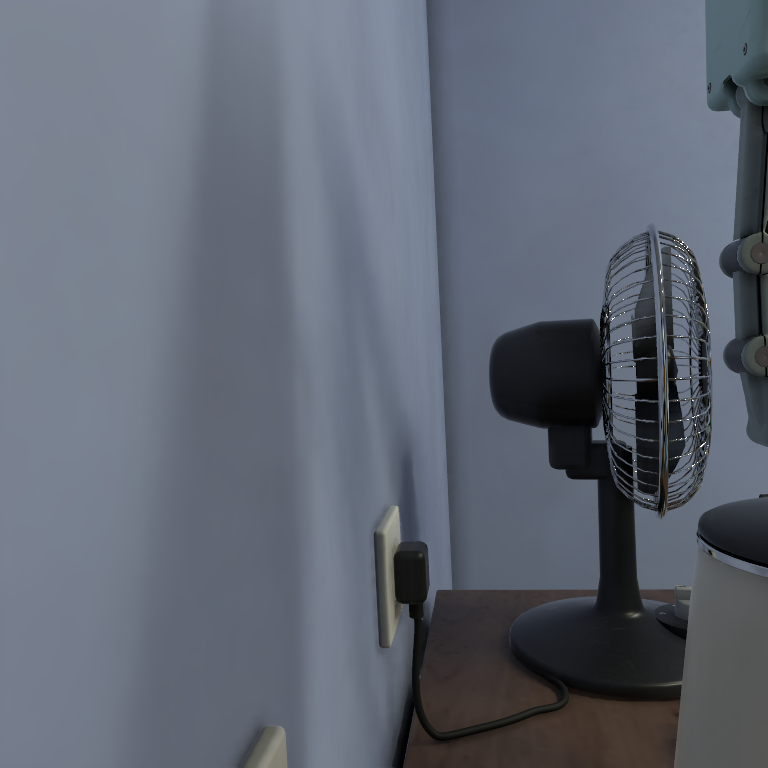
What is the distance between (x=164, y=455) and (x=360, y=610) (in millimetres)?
293

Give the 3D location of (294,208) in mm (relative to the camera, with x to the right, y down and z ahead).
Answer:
(-41, -79, 330)

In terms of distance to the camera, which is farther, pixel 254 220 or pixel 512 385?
pixel 512 385

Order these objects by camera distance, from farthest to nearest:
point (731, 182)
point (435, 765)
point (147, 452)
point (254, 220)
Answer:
point (731, 182)
point (435, 765)
point (254, 220)
point (147, 452)

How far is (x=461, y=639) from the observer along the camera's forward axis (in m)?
0.740

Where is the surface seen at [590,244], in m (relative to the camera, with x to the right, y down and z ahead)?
(0.387, -0.262, 1.369)

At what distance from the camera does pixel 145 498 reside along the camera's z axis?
17.6 cm

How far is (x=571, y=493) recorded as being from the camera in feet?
4.598

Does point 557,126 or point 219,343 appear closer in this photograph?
point 219,343

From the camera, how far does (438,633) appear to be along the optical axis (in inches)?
29.84

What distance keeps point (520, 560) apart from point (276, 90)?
124.8 cm

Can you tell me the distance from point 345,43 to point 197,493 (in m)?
0.376

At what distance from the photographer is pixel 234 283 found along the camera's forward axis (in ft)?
0.807

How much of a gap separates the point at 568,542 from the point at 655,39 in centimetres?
94.8

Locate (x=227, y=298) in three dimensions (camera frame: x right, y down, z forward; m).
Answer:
(-0.051, -0.028, 0.239)

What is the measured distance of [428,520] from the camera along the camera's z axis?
3.163 ft

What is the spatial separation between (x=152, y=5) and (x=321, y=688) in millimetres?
288

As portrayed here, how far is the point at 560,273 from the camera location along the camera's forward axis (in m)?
1.380

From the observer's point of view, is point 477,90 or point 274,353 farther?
point 477,90

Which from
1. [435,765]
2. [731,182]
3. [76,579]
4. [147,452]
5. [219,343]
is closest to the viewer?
[76,579]

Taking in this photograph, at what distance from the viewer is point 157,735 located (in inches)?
6.98

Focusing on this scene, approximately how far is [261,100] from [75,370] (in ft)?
0.577

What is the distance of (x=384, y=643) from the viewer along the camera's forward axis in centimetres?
51.3
